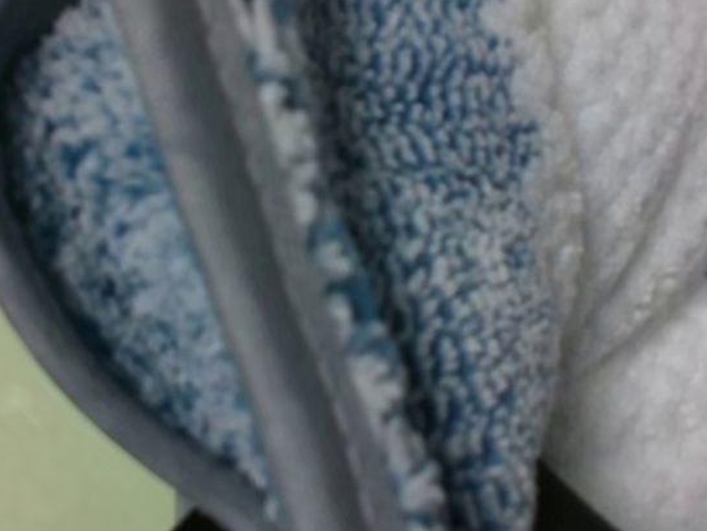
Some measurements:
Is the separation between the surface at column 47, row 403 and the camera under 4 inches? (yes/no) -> No
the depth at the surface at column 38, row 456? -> 23 centimetres
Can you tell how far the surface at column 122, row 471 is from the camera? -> 22 centimetres
